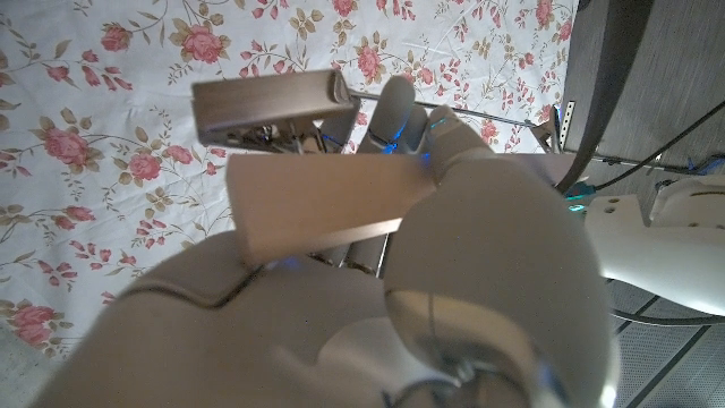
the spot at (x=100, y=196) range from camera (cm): 48.2
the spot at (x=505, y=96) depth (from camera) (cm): 78.9
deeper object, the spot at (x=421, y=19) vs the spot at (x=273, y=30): spot at (x=421, y=19)
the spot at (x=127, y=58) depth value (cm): 42.9
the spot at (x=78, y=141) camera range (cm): 44.4
